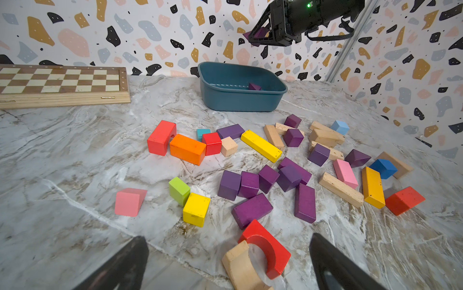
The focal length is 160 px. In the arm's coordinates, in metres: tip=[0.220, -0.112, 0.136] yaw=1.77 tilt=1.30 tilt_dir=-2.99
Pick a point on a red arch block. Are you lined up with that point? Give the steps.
Red arch block: at (256, 235)
Where the gripper would land if it went straight down: (207, 286)
Error right in the image ≈ 0.054 m
Error up in the image ≈ 0.045 m
Image right, in the arm's axes = (cos(yaw), sin(yaw)) = (cos(1.77), sin(1.77)) = (-0.198, 0.980)
Image up, in the arm's axes = (-sin(yaw), cos(yaw)) = (-0.980, -0.198)
Move = error right * image right + error up * image up = 0.054 * (-0.198, 0.980) + 0.045 * (-0.980, -0.198) = (-0.055, 0.044) m
New position = tip + move = (0.220, -0.112) + (-0.055, 0.044) = (0.165, -0.068) m
Length of the move = sqrt((-0.055)^2 + 0.044^2) = 0.070 m
Lined up (within 0.02 m)? 0.070 >= 0.02, so no
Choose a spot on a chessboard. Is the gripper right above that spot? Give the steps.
Chessboard: at (89, 89)
Where the gripper would land if it went straight down: (207, 286)
Error right in the image ≈ -0.274 m
Error up in the image ≈ 0.288 m
Image right, in the arm's axes = (cos(yaw), sin(yaw)) = (cos(1.77), sin(1.77)) = (-0.198, 0.980)
Image up, in the arm's axes = (-sin(yaw), cos(yaw)) = (-0.980, -0.198)
Move = error right * image right + error up * image up = -0.274 * (-0.198, 0.980) + 0.288 * (-0.980, -0.198) = (-0.228, -0.326) m
New position = tip + move = (0.220, -0.112) + (-0.228, -0.326) = (-0.008, -0.438) m
Length of the move = sqrt((-0.228)^2 + (-0.326)^2) = 0.398 m
Lined up (within 0.02 m)? 0.398 >= 0.02, so no
